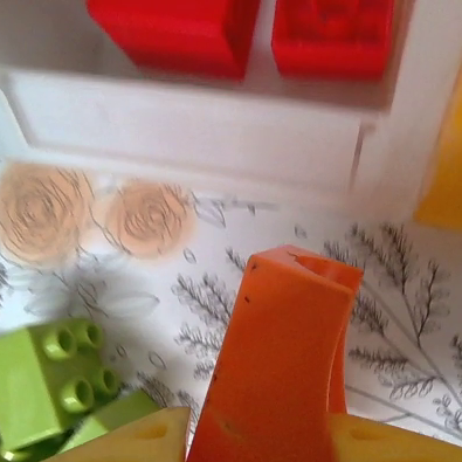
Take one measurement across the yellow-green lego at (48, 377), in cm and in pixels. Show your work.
True size: about 3.1 cm
Opposite edges: (31, 326), (67, 429)
Size in pixels = sqrt((67 - 31)^2 + (429 - 326)^2) = 109 px
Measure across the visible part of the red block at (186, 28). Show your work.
True size: about 4.5 cm
Opposite edges: (103, 28), (254, 28)
Size in pixels = 254 - 103 = 151 px
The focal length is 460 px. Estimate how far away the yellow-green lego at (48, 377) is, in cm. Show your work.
Depth = focal length * true size / size in pixels = 460 * 3.1 / 109 = 13.1 cm
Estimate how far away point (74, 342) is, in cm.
13.8
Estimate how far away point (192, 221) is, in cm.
15.4
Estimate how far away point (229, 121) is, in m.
0.109
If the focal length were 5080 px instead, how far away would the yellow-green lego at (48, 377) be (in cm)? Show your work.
Depth = focal length * true size / size in pixels = 5080 * 3.1 / 109 = 144.5 cm
